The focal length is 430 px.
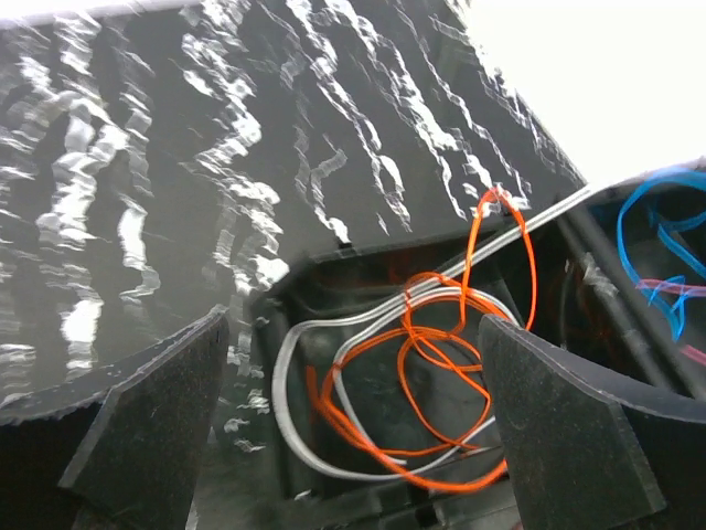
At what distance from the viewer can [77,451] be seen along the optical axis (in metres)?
0.069

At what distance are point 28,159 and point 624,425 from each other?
0.407 meters

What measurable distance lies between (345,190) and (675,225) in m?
0.236

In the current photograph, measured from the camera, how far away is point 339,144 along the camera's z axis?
0.352 m

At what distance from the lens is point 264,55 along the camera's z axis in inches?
15.91

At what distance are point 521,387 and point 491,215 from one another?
0.426ft

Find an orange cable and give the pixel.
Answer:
(441, 370)

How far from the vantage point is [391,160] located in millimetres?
346

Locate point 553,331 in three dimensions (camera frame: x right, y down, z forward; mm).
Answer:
(115, 36, 253)

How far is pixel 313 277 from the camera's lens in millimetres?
216

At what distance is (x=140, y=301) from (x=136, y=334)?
0.071ft

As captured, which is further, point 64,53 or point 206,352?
point 64,53

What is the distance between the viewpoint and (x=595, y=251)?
21.1 centimetres

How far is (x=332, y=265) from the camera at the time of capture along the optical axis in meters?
0.209

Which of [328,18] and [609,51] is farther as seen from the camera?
[328,18]

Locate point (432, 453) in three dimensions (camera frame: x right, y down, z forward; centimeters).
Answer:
(4.1, 10.0, 23.6)

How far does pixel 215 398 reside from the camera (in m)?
0.136

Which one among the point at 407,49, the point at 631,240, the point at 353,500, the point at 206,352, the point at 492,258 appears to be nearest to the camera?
the point at 206,352
